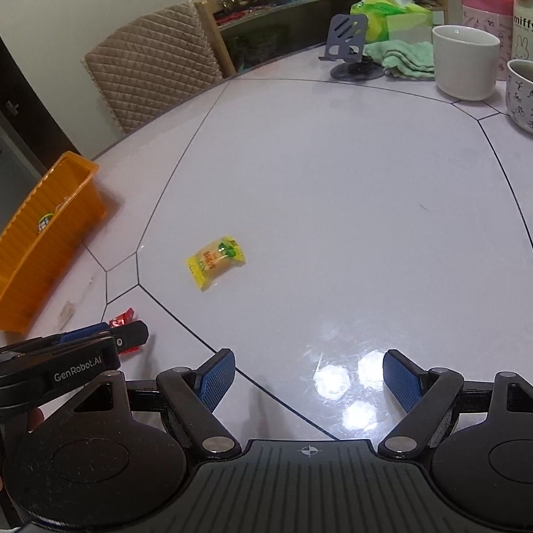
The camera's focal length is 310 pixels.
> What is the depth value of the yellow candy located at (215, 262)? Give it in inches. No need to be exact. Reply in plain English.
The distance between the lens and the yellow candy located at (215, 262) is 9 in.
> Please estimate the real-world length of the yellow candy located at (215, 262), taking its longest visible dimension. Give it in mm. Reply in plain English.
The real-world length of the yellow candy located at (215, 262) comes to approximately 47 mm.
